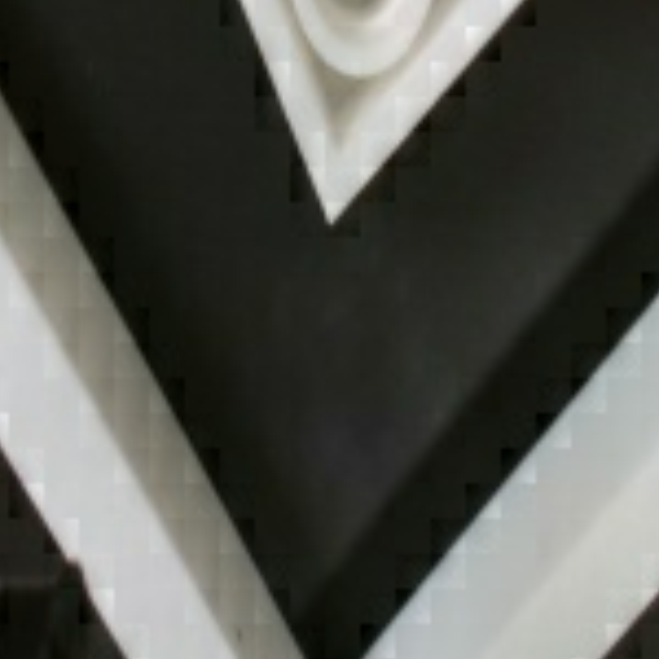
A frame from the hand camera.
Question: Where along the depth axis is the surface at 441,142, counting from the camera, in millimeters? Roughly is fine. Write numbers in words.
Answer: One hundred eighty millimetres.

Question: What distance separates the surface at 155,173 from the camera, in millimeters? Roughly is fine. Write numbers in words.
Answer: One hundred seventy-eight millimetres.

Question: The surface at 538,568 or the surface at 292,608, farther from camera?
Answer: The surface at 292,608.

Question: How far apart, point to point, are the surface at 90,336 and the surface at 155,173, in millimeters? Roughly is fine. Write numbers in words.
Answer: Twenty-nine millimetres.

Question: What distance separates the surface at 538,568 from the surface at 441,142, in millimeters? Roughly is fine. Write numbers in words.
Answer: Sixty-five millimetres.

Question: Find the distance between the surface at 235,406 and the camera. I need it in millimeters. Roughly is fine. Write numbers in words.
Answer: One hundred ninety-one millimetres.

Question: is the surface at 90,336 closer than 200 millimetres to the camera
Answer yes or no.
Answer: Yes.

Question: Between the surface at 292,608 and the surface at 257,336, what's the distance, in millimeters? Roughly is fine. Write numbers in words.
Answer: Forty-eight millimetres.

